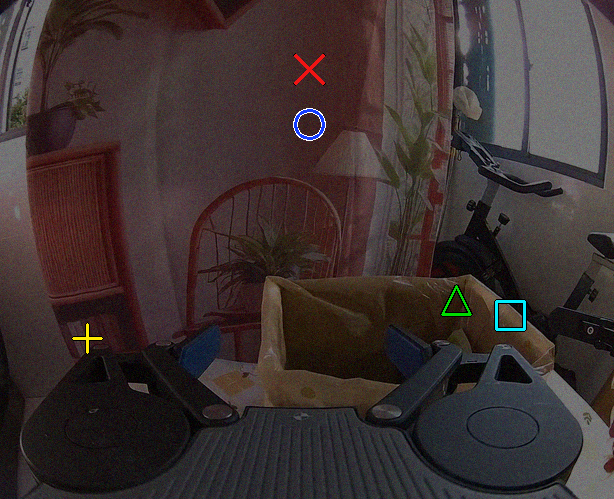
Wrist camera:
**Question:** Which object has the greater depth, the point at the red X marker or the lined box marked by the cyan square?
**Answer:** The point at the red X marker, I'd say.

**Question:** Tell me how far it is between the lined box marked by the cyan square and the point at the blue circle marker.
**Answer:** My estimate is 56.1 cm.

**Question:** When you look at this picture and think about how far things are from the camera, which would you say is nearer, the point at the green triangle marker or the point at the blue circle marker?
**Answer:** It looks like the point at the green triangle marker is nearer.

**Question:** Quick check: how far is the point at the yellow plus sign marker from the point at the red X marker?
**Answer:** It's about 79.0 cm.

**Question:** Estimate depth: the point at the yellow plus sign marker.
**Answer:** I'd say 49.0 cm.

